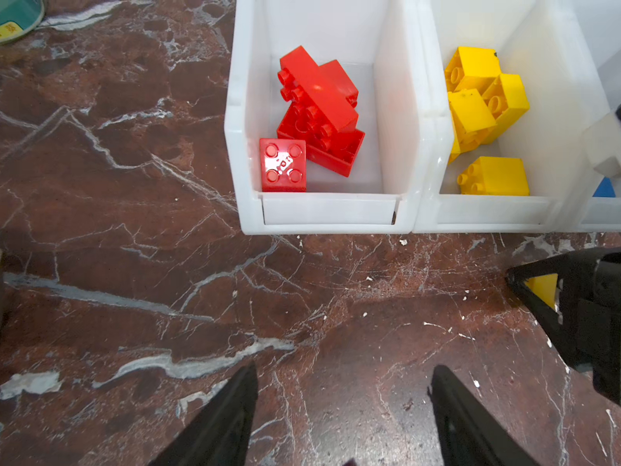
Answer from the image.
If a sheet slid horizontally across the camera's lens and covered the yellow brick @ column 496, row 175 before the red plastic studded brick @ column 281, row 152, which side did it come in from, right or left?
Right.

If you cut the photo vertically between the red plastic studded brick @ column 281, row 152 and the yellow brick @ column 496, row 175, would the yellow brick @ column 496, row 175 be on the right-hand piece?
Yes.

